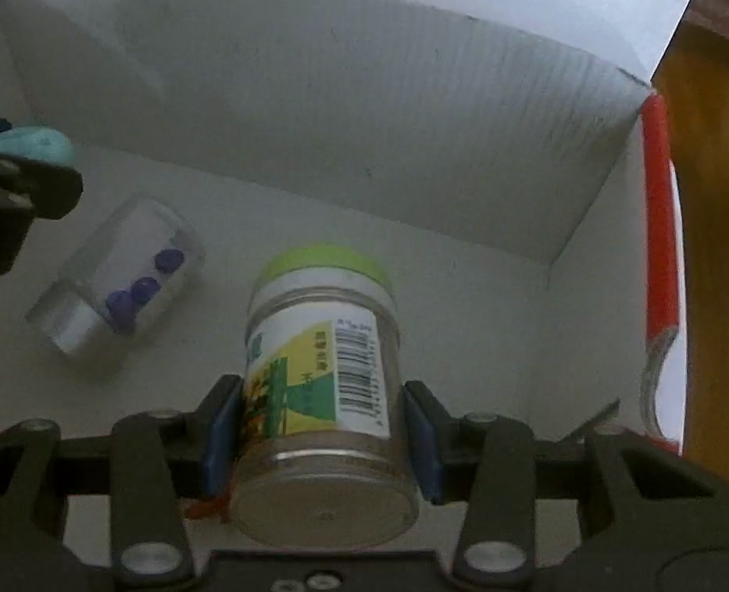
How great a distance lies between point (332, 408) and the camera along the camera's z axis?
11.5 centimetres

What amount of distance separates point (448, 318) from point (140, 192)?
0.495 feet

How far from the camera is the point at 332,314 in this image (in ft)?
0.436

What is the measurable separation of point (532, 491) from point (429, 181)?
0.178 m

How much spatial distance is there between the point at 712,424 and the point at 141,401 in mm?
1193

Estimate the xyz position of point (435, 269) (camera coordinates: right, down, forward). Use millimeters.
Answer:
(31, -11, 251)

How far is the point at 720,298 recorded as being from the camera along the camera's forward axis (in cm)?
120.1

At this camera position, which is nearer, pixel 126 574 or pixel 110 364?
pixel 126 574

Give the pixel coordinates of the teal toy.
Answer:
[28, 145]

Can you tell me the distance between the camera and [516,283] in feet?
0.823

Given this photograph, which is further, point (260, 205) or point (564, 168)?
point (260, 205)

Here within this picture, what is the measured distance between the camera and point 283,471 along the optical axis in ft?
0.352

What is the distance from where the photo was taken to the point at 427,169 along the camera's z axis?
231mm

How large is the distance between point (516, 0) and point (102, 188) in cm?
30.6

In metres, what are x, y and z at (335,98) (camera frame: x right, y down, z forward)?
(-0.011, -0.075, 0.213)

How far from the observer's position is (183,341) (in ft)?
0.733

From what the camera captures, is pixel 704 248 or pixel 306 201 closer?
pixel 306 201

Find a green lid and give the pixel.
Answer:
(322,260)

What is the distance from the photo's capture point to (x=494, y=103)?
0.643 feet

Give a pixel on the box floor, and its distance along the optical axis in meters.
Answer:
[463, 315], 0.242 meters
